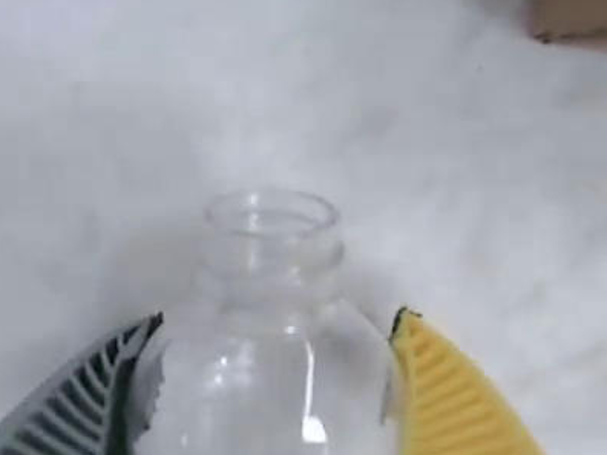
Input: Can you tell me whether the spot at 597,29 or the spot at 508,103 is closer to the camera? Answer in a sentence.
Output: Of the spot at 508,103 and the spot at 597,29, the one nearer the lens is the spot at 597,29.
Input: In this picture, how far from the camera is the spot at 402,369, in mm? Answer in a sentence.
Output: From where the picture was taken, the spot at 402,369 is about 112 mm away.
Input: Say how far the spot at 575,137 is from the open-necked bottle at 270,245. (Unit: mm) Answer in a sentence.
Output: Going straight from the spot at 575,137 to the open-necked bottle at 270,245 covers 58 mm.
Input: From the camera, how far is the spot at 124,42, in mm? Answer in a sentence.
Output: As far as I can tell, the spot at 124,42 is 116 mm from the camera.
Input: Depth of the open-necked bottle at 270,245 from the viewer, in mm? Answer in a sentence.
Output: Relative to the camera, the open-necked bottle at 270,245 sits at a depth of 117 mm.
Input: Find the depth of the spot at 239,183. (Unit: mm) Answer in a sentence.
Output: In this image, the depth of the spot at 239,183 is roughly 123 mm.
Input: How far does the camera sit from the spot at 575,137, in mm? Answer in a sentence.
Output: The distance from the camera to the spot at 575,137 is 128 mm.
